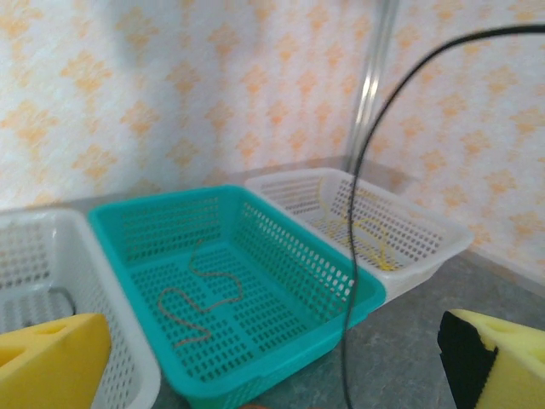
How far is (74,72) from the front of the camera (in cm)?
43.0

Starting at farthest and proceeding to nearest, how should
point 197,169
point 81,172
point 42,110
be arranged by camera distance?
point 197,169 → point 81,172 → point 42,110

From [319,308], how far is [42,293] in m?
0.378

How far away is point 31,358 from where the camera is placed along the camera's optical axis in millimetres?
68

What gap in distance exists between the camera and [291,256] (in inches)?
19.79

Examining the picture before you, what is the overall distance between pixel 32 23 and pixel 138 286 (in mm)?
356

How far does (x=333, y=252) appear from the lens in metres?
0.450

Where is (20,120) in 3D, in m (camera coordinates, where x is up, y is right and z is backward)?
(0.105, -0.309, -0.413)

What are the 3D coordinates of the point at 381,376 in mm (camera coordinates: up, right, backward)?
(-209, 138, -407)

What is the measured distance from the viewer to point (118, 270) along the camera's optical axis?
0.362 m

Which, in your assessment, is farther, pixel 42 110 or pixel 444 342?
pixel 42 110

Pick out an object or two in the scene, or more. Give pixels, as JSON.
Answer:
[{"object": "yellow cable", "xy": [386, 267]}, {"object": "brownish cable", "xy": [220, 273]}]

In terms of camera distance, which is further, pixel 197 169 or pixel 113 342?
pixel 197 169

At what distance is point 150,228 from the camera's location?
20.93 inches

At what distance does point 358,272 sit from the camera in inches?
16.42

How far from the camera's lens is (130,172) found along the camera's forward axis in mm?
533

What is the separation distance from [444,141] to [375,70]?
0.233 metres

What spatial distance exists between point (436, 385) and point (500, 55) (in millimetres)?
603
